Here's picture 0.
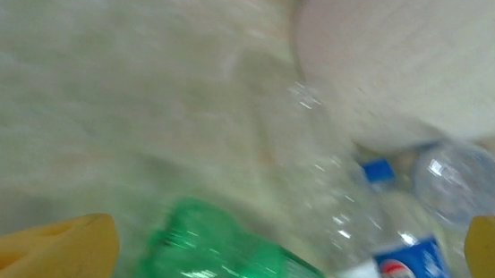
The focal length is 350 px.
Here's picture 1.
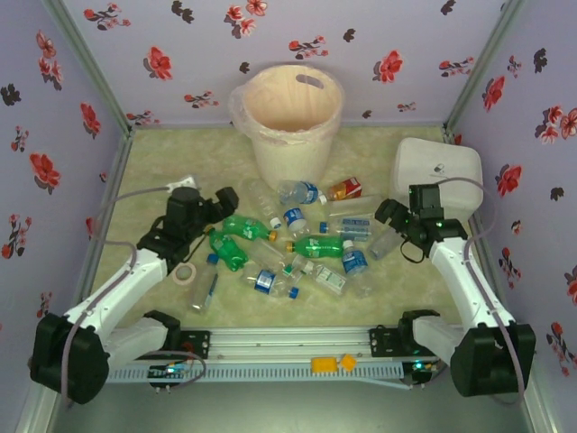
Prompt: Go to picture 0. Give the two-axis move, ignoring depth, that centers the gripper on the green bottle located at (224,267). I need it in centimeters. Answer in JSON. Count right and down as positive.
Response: {"right_cm": -3.6, "down_cm": 10.0}

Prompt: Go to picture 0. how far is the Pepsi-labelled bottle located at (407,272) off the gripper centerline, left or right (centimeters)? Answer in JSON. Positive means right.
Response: {"right_cm": 8.8}

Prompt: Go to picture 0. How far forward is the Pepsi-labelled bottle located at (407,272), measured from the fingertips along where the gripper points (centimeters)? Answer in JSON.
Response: {"estimate_cm": 10.0}

